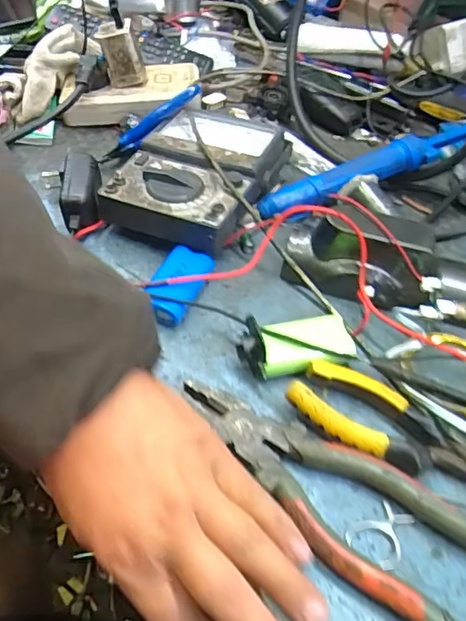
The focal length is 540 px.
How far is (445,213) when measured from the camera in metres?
0.52

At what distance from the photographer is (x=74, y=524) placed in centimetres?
27.9

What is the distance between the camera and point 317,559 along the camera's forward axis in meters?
0.29

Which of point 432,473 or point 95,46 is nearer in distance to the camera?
point 432,473

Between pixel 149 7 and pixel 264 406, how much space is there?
1.920 feet

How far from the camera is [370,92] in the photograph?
23.79 inches

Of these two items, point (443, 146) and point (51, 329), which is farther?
point (443, 146)

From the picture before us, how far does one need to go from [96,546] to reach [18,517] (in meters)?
0.91

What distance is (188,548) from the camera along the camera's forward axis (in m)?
0.27

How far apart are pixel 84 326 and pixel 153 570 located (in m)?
0.12

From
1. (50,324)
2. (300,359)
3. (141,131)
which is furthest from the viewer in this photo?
(141,131)

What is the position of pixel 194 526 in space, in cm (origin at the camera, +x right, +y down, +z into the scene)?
(-1.9, 10.6, 27.4)

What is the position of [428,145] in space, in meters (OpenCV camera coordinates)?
(0.183, -0.155, 0.502)

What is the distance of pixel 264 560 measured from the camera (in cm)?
27.6

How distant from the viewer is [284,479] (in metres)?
0.31

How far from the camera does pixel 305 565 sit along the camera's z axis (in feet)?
0.94

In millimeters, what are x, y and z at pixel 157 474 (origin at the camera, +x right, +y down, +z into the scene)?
(-39, 83, 277)

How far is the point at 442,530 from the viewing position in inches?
12.15

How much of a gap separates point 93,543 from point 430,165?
42.6cm

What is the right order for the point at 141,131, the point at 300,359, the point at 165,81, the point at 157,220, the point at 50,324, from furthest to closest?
the point at 165,81 → the point at 141,131 → the point at 157,220 → the point at 300,359 → the point at 50,324

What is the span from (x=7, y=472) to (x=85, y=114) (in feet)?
2.69

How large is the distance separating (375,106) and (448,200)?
0.566ft
